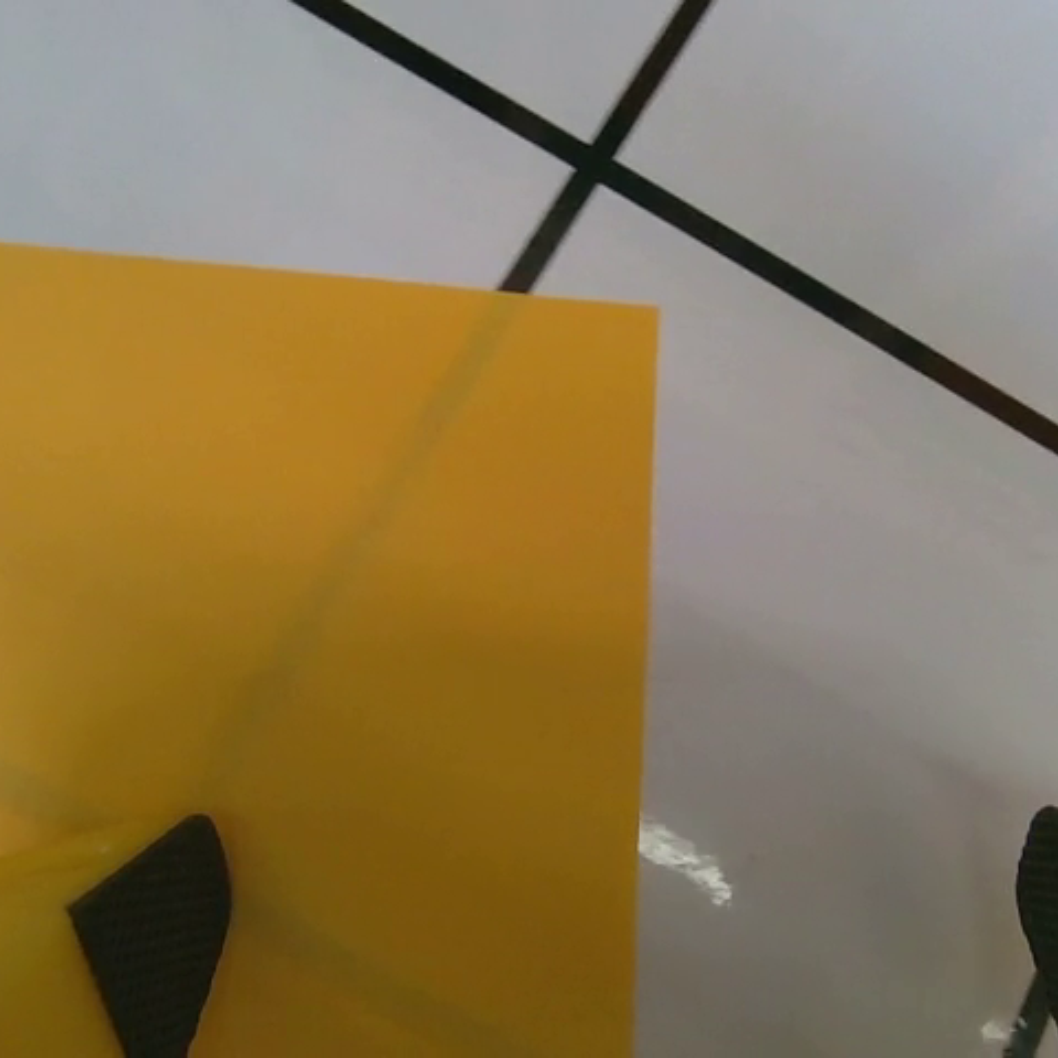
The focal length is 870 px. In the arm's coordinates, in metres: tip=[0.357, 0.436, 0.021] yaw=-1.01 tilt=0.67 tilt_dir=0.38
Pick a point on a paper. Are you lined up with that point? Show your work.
Paper: at (274, 552)
Spot straight below the gripper: (611, 847)
Gap right in the image ~ -0.039 m
Gap up in the image ~ 0.034 m
Image right, in the arm's axes = (cos(yaw), sin(yaw)) = (cos(-1.01), sin(-1.01)) = (0.532, -0.847)
Image up, in the arm's axes = (-sin(yaw), cos(yaw)) = (0.847, 0.532)
Move = gap right * image right + gap up * image up = -0.039 * (0.532, -0.847) + 0.034 * (0.847, 0.532) = (0.008, 0.051) m
Goal = tip + move = (0.357, 0.436) + (0.008, 0.051) = (0.365, 0.487) m
Distance to move = sqrt(0.008**2 + 0.051**2) = 0.052 m
Lined up (within 0.02 m)? 0.052 >= 0.02, so no
